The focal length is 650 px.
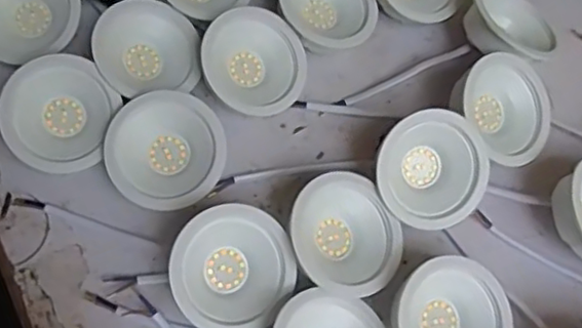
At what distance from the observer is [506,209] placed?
16.85 inches

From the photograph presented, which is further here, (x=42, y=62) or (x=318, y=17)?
(x=318, y=17)

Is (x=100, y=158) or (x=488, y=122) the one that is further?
(x=488, y=122)

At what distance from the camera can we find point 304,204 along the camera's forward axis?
380mm

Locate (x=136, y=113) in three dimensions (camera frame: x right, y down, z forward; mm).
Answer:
(-96, -31, 398)

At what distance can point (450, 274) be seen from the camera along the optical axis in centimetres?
38.0

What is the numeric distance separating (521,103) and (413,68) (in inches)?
2.95

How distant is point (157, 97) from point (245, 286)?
12.7cm

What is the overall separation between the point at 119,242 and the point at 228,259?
7.0cm

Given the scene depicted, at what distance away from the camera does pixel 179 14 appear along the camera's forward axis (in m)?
0.431

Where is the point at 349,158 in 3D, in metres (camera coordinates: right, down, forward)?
(0.038, -0.004, 0.431)

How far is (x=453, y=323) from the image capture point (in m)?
0.391

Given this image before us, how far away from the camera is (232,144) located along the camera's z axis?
1.419 ft

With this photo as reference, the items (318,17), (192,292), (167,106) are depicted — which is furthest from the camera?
(318,17)

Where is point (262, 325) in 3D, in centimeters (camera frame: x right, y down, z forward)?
(-1.6, 9.1, 36.8)

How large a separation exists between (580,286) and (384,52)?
0.659 ft

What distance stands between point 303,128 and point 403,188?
8.1 cm

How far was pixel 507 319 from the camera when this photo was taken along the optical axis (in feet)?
1.264

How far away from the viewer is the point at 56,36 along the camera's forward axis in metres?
0.416

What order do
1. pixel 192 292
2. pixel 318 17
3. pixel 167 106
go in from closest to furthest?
pixel 192 292
pixel 167 106
pixel 318 17

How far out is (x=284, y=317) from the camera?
14.13 inches

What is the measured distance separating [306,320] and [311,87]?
0.165m

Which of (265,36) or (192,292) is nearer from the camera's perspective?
(192,292)
